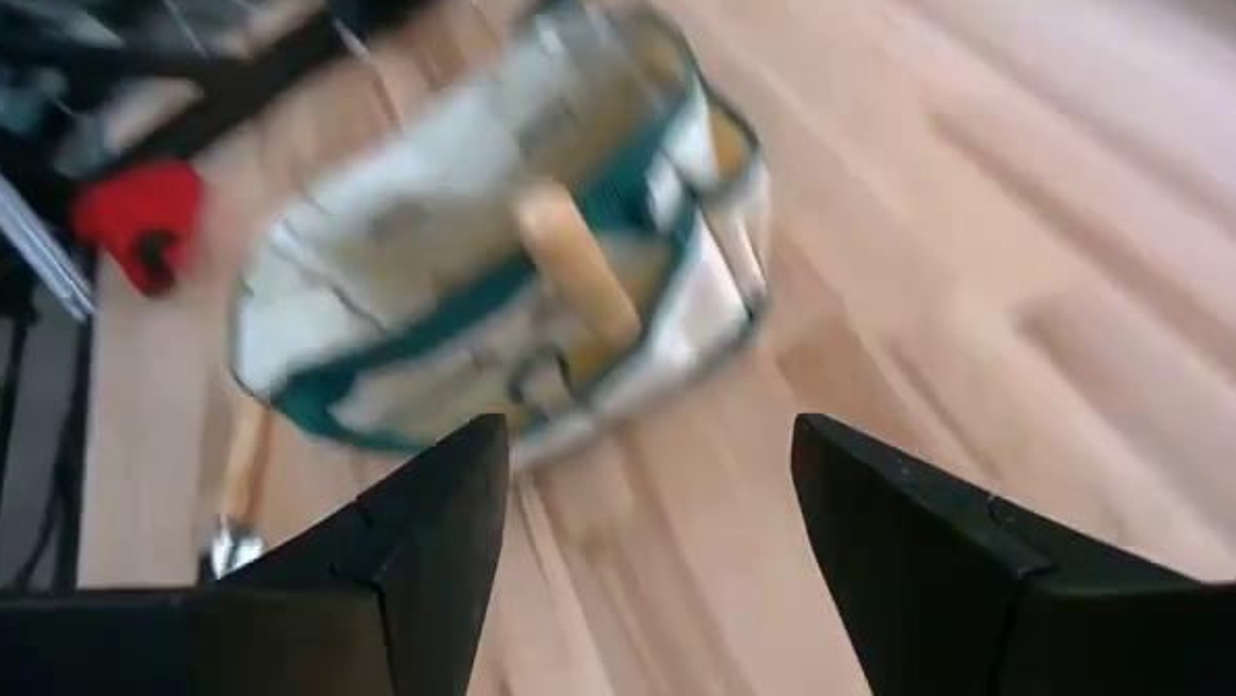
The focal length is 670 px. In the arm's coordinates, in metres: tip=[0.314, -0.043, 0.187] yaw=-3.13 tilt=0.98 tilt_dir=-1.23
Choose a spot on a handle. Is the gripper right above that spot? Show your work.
Handle: pixel (559, 242)
Going straight down, the gripper lands at: (843, 605)
Gap right in the picture ≈ -0.040 m
Gap up in the picture ≈ 0.076 m
Picture right, in the arm's axes = (cos(yaw), sin(yaw)) = (cos(-3.13), sin(-3.13)) = (-1.000, -0.012)
Picture up, in the arm's axes = (-sin(yaw), cos(yaw)) = (0.012, -1.000)
Move = gap right × picture right + gap up × picture up = -0.040 × (-1.000, -0.012) + 0.076 × (0.012, -1.000) = (0.041, -0.076) m
Target = tip + move = (0.314, -0.043) + (0.041, -0.076) = (0.355, -0.119) m
Distance to move = √(0.041² + (-0.076)²) = 0.086 m
Lined up (within 0.02 m)? 0.086 ≥ 0.02, so no
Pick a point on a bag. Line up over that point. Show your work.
Bag: pixel (408, 329)
Going straight down, the gripper lands at: (843, 605)
Gap right in the picture ≈ -0.101 m
Gap up in the picture ≈ 0.069 m
Picture right, in the arm's axes = (cos(yaw), sin(yaw)) = (cos(-3.13), sin(-3.13)) = (-1.000, -0.012)
Picture up, in the arm's axes = (-sin(yaw), cos(yaw)) = (0.012, -1.000)
Move = gap right × picture right + gap up × picture up = -0.101 × (-1.000, -0.012) + 0.069 × (0.012, -1.000) = (0.102, -0.068) m
Target = tip + move = (0.314, -0.043) + (0.102, -0.068) = (0.416, -0.111) m
Distance to move = √(0.102² + (-0.068)²) = 0.123 m
Lined up to begin with (within 0.02 m)? 0.123 ≥ 0.02, so no
